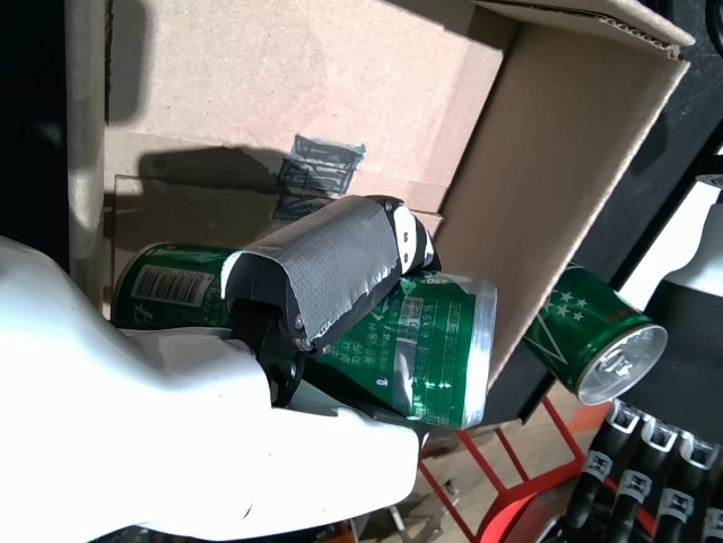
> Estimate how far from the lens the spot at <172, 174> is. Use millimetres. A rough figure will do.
189 millimeters
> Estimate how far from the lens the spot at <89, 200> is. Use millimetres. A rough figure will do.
106 millimeters
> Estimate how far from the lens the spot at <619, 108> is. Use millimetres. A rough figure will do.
170 millimeters
